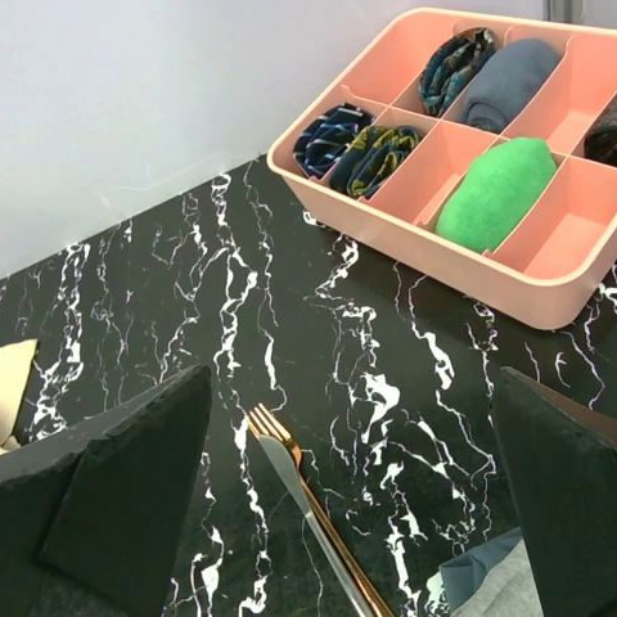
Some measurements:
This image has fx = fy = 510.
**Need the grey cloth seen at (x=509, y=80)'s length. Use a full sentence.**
Measured end to end, the grey cloth seen at (x=509, y=80) is approximately 3.7 in.

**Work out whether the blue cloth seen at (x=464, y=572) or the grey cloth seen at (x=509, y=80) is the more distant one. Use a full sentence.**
In terms of distance to the camera, between the blue cloth seen at (x=464, y=572) and the grey cloth seen at (x=509, y=80) the larger belongs to the grey cloth.

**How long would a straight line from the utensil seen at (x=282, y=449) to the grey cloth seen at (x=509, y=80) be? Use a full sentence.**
The segment joining the utensil seen at (x=282, y=449) and the grey cloth seen at (x=509, y=80) has a length of 13.9 in.

